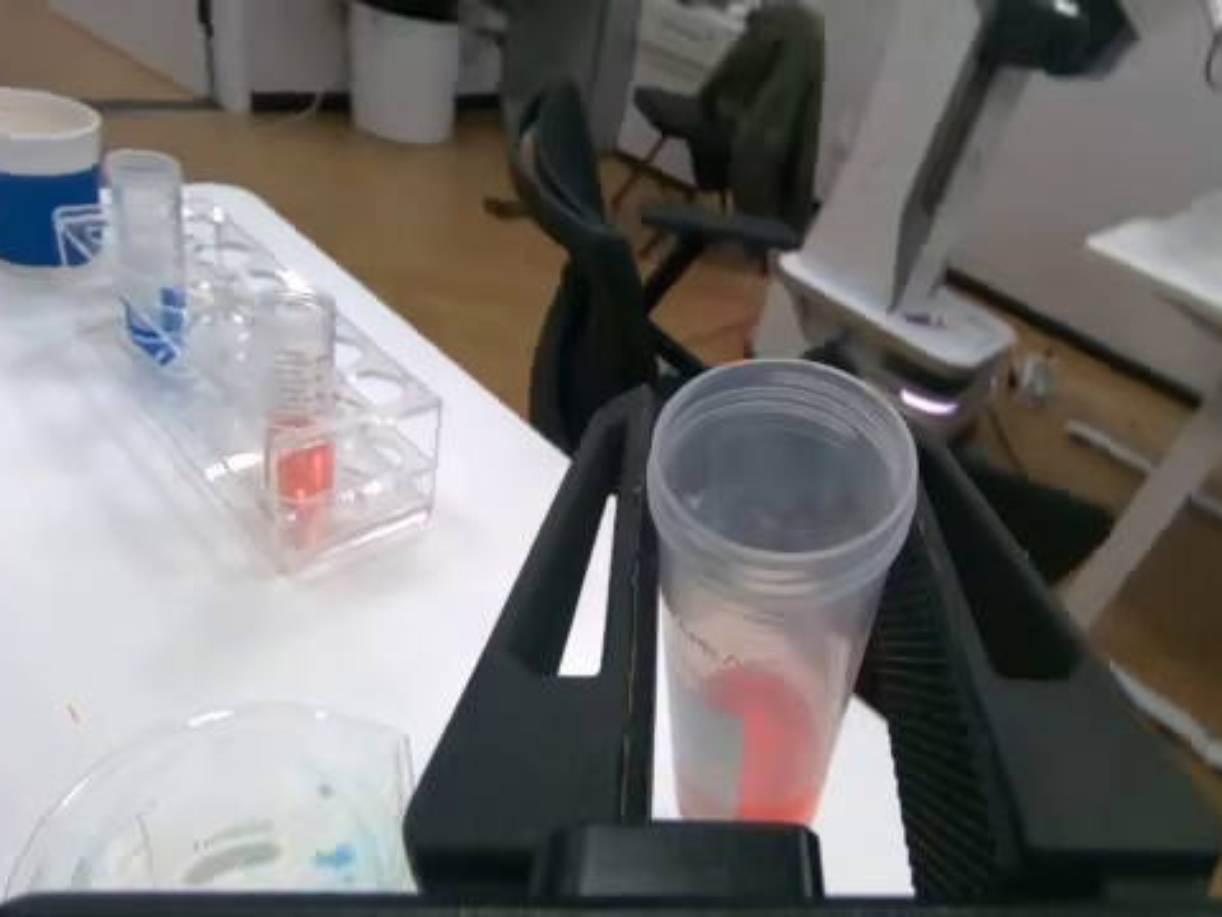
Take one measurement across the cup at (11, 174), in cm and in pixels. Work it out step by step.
True span: about 10.3 cm
Opposite edges: (8, 260), (14, 90)
Apparent span = sqrt((14 - 8)^2 + (260 - 90)^2) = 170 px
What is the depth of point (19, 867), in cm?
17.0
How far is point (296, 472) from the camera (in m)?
0.366
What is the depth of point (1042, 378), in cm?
241.9
